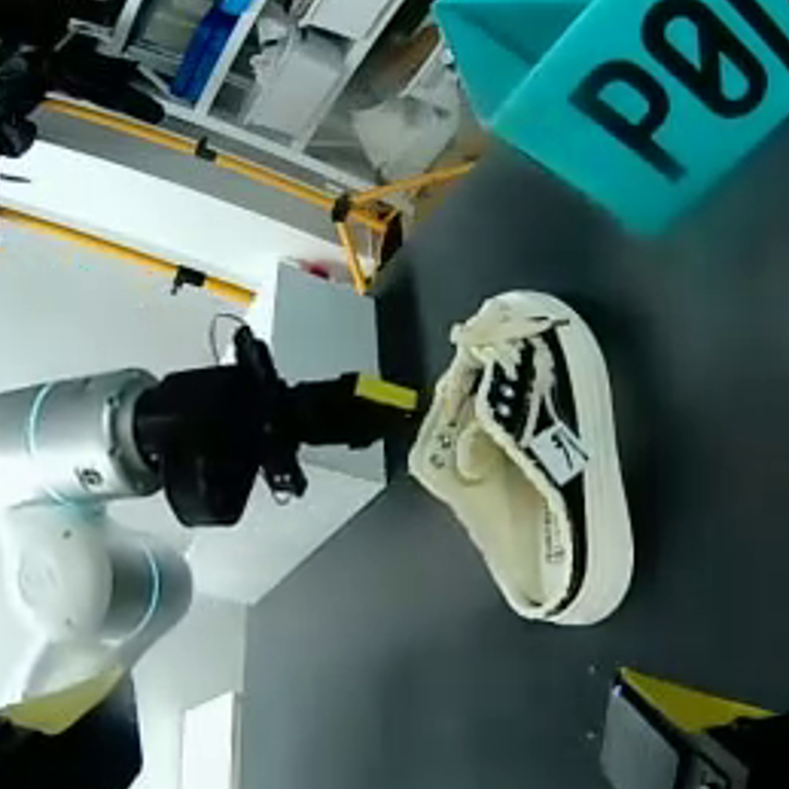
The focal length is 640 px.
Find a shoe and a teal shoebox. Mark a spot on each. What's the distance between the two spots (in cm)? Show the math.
Shoe: pixel (516, 437), depth ≈ 37.1 cm
Teal shoebox: pixel (699, 16), depth ≈ 26.4 cm
Gap in the image plane ≈ 25.7 cm
Depth gap = 37.1 − 26.4 = 10.7 cm
Straight-line distance = √(gap in the image plane² + depth gap²) = √(25.7² + 10.7²) = 27.8 cm
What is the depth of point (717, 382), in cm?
34.0
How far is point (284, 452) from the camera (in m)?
0.431
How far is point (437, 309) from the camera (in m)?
0.675
